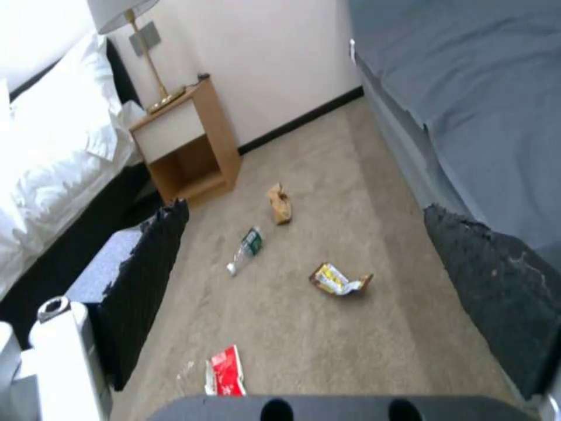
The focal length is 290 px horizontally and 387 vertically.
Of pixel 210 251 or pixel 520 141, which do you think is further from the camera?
pixel 210 251

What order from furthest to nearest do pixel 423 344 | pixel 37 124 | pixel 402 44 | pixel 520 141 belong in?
pixel 37 124 > pixel 402 44 > pixel 423 344 > pixel 520 141

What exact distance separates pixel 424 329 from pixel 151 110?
1.429 metres

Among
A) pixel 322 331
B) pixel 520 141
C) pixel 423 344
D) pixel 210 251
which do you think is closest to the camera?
pixel 520 141

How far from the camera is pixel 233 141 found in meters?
1.759

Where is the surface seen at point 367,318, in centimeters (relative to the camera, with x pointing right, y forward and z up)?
(21.1, 69.8, -19.5)

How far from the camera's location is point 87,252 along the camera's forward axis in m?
1.197

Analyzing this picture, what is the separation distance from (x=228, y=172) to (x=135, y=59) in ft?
2.657

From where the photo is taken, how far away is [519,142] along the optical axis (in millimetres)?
381

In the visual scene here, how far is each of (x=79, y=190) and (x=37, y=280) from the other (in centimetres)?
30.4

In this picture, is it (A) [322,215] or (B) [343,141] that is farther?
(B) [343,141]

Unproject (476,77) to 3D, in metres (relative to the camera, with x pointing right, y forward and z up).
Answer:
(0.376, 0.543, 0.195)

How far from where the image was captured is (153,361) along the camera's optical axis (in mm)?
906

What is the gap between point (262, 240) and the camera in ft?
3.658

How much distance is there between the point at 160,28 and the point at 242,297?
1367 millimetres

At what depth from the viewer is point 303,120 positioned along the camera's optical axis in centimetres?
178.3

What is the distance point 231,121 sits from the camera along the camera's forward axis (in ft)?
5.984

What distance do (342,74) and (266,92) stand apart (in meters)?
0.456

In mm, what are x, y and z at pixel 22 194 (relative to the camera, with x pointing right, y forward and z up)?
(-881, 962, 47)

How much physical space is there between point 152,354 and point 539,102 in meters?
1.064

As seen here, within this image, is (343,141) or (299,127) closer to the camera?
(343,141)

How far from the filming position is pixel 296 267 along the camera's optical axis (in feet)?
3.046

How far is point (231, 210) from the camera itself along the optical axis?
1.405m
